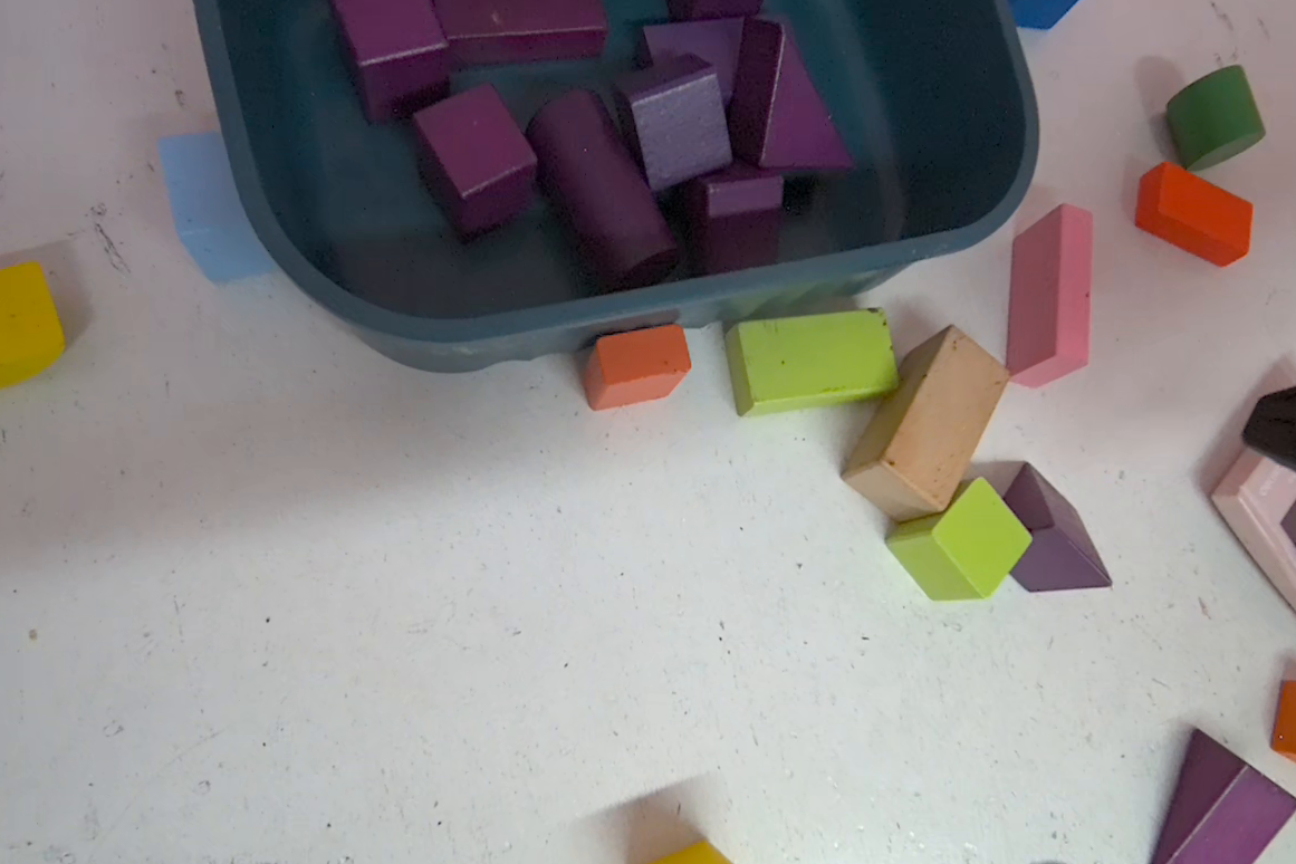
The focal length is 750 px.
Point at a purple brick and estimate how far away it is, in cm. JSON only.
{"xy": [393, 42], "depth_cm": 23.0}
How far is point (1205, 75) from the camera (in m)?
0.359
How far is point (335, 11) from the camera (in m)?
0.231
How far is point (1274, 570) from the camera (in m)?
0.309
